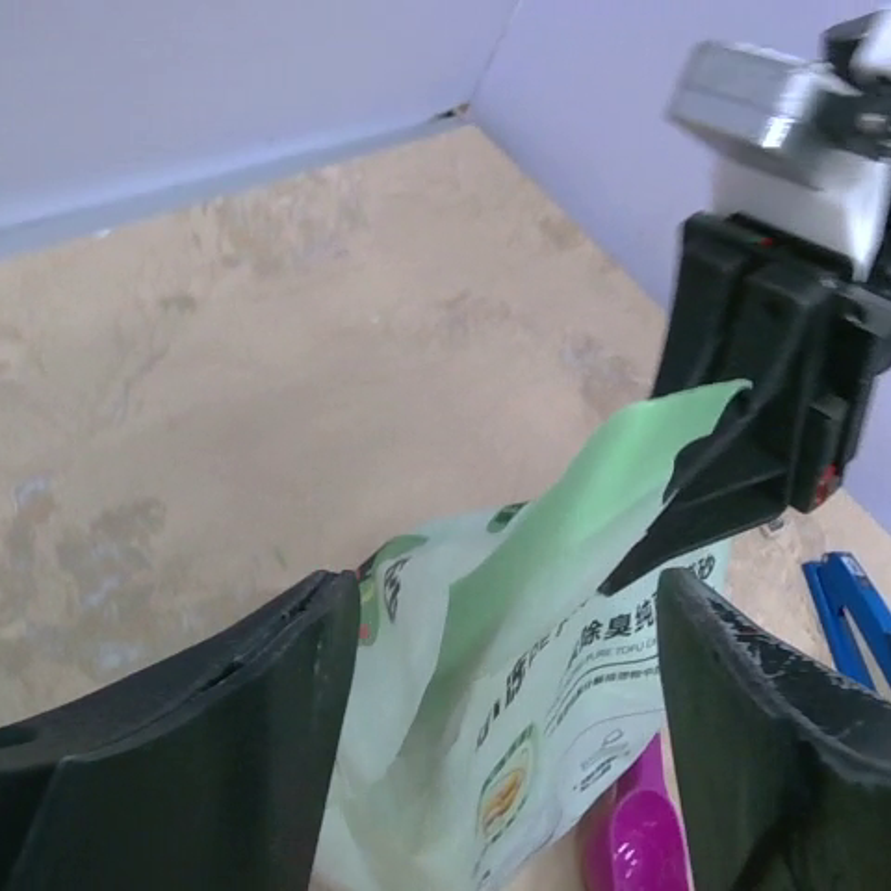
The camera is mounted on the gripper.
1. If the end effector travels 20mm straight along where it's pointed, does it stop short of the purple scoop? Answer yes or no.
yes
2. how far is the bag at (x=503, y=715) in front of gripper along the direction its pointing
I'd say 11mm.
3. Please say if the purple scoop is on the left or right of the tool.
Right, that's it.
4. Determine the left-right offset of the bag at (x=503, y=715) from the fingertips.
About 4mm left.
